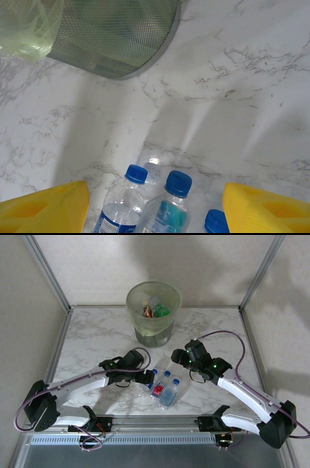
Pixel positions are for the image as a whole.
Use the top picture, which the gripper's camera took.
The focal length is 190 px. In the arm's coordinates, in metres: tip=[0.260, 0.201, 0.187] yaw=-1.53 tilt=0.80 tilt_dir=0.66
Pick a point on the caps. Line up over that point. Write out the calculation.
Caps: at (178, 182)
Where the gripper would land: (227, 170)
Error right in the image ≈ -0.049 m
Error up in the image ≈ -0.014 m
Image right, in the arm's axes = (cos(yaw), sin(yaw)) = (cos(-1.53), sin(-1.53)) = (0.041, -0.999)
Image up, in the arm's axes = (-sin(yaw), cos(yaw)) = (0.999, 0.041)
Move = error right × image right + error up × image up = -0.049 × (0.041, -0.999) + (-0.014) × (0.999, 0.041) = (-0.016, 0.048) m
Target = tip + move = (0.260, 0.201) + (-0.016, 0.048) = (0.244, 0.249) m
Distance to move = √((-0.016)² + 0.048²) = 0.051 m
Lined up already (within 0.02 m)? 0.051 ≥ 0.02, so no
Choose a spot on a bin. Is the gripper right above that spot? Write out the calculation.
Bin: at (116, 39)
Where the gripper would land: (227, 170)
Error right in the image ≈ -0.101 m
Error up in the image ≈ 0.159 m
Image right, in the arm's axes = (cos(yaw), sin(yaw)) = (cos(-1.53), sin(-1.53)) = (0.041, -0.999)
Image up, in the arm's axes = (-sin(yaw), cos(yaw)) = (0.999, 0.041)
Move = error right × image right + error up × image up = -0.101 × (0.041, -0.999) + 0.159 × (0.999, 0.041) = (0.155, 0.107) m
Target = tip + move = (0.260, 0.201) + (0.155, 0.107) = (0.415, 0.308) m
Distance to move = √(0.155² + 0.107²) = 0.188 m
Lined up (within 0.02 m)? 0.188 ≥ 0.02, so no
